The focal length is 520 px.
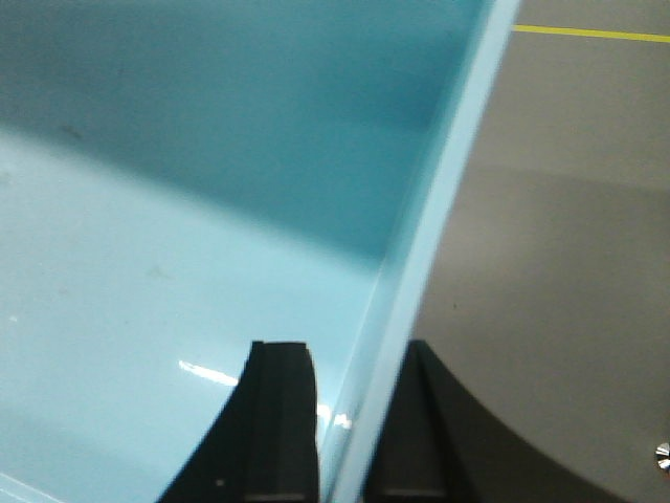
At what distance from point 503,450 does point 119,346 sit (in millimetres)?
163

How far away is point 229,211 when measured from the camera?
0.198 metres

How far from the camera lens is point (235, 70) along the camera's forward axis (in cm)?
19.7

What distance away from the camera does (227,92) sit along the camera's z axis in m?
0.197

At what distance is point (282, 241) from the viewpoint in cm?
19.9

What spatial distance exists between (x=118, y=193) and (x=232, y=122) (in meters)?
0.053

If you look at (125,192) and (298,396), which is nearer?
(298,396)

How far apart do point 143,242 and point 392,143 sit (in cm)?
10.2

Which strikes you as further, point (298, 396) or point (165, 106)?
point (165, 106)

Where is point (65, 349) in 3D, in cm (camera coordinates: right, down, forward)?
(-10.3, 4.4, 19.9)

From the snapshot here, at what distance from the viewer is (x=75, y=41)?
215 millimetres

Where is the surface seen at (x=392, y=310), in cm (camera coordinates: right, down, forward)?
(1.1, 1.5, 10.3)

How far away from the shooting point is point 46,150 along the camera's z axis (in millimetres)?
209

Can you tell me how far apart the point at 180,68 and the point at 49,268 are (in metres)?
0.093

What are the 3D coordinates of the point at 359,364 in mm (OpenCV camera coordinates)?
(9, 47, 187)

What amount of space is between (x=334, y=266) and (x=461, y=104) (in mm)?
100

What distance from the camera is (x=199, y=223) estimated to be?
0.198 metres

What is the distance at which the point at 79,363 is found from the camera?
19.9 centimetres

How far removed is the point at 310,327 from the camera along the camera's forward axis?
202mm

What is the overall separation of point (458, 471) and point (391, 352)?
27mm
